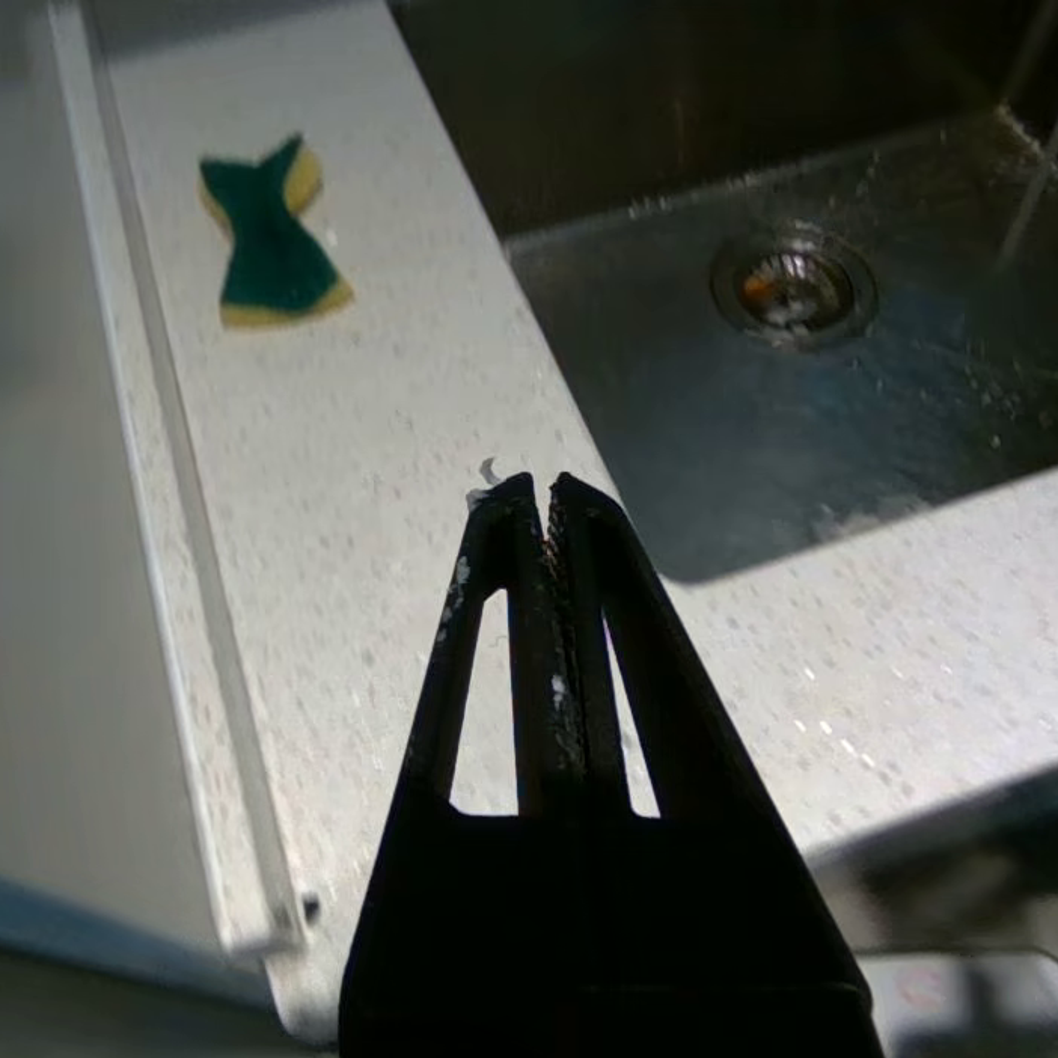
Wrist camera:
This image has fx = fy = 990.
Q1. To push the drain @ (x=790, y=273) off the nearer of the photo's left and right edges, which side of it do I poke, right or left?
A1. Left

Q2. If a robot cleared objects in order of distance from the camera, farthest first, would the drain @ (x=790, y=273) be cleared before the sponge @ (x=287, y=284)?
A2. Yes

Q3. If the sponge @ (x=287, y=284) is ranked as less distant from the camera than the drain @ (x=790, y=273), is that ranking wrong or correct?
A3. Correct

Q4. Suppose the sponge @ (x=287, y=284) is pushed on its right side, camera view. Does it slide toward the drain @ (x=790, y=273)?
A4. No

